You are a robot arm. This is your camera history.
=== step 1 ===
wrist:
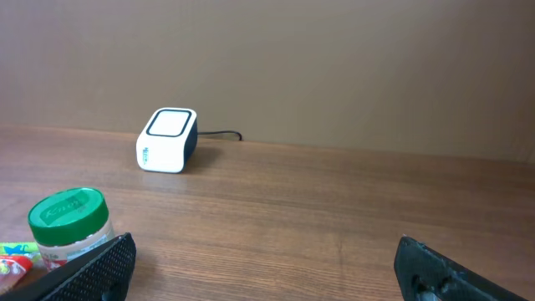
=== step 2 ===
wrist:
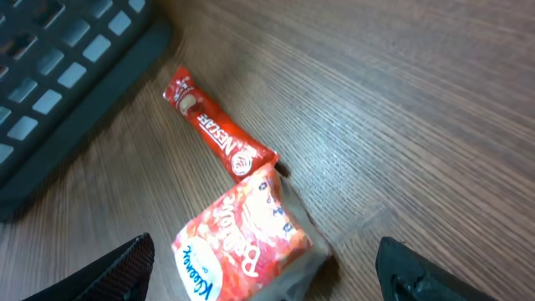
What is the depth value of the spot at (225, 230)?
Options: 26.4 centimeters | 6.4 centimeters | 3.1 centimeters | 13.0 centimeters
13.0 centimeters

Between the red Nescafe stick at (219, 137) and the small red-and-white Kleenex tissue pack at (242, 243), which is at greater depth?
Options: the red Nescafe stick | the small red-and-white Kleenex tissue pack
the red Nescafe stick

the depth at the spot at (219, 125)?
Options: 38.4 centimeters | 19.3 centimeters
19.3 centimeters

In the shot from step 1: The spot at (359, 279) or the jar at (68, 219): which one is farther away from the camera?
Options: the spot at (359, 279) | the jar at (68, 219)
the spot at (359, 279)

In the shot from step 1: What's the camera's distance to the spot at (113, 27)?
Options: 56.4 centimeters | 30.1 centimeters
56.4 centimeters

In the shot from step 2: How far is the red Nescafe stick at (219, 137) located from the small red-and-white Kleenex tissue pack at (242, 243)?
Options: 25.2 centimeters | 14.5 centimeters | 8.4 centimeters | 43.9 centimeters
8.4 centimeters

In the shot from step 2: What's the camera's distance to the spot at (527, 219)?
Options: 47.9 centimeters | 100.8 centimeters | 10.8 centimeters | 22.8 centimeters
10.8 centimeters

